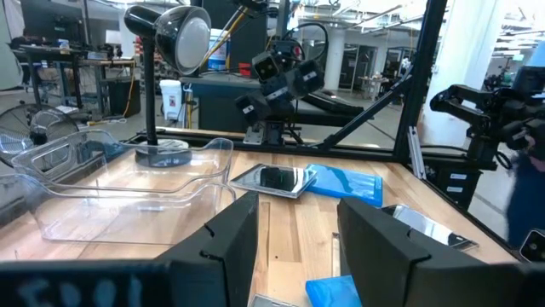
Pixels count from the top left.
> left or right of the gripper, the dark case at (275, 180)?
left
> How far should I advance the hand so its fingertips are level with the dark case at (275, 180)? Use m. No need to be exact.
~0.35 m
